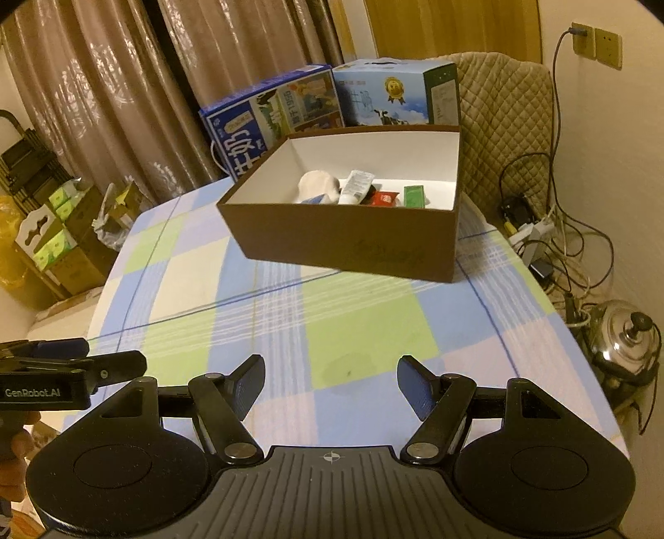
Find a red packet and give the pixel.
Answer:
(384,199)

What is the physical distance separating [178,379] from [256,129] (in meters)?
0.482

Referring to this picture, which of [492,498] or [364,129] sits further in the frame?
[364,129]

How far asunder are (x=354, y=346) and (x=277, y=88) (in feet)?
1.654

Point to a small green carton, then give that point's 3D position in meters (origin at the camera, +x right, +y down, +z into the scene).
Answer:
(414, 195), at (0.123, -0.135, 0.435)

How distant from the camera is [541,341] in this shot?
296mm

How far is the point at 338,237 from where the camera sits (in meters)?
0.399

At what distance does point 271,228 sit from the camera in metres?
0.433

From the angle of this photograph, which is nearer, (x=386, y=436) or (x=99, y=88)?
(x=386, y=436)

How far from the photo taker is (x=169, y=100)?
125.3 cm

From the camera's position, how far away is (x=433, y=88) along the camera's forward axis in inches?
18.22

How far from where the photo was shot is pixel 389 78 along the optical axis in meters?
0.489

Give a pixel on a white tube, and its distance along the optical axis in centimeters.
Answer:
(355,189), 50.7 centimeters

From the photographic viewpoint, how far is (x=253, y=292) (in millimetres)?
469

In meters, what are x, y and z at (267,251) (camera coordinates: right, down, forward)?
(-0.100, -0.056, 0.484)

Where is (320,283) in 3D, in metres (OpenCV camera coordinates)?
(-0.016, -0.005, 0.448)

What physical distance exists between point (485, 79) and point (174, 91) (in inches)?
56.20

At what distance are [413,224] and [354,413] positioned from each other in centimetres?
21.5

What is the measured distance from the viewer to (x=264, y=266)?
0.500m

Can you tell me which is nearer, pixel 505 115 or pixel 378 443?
pixel 378 443
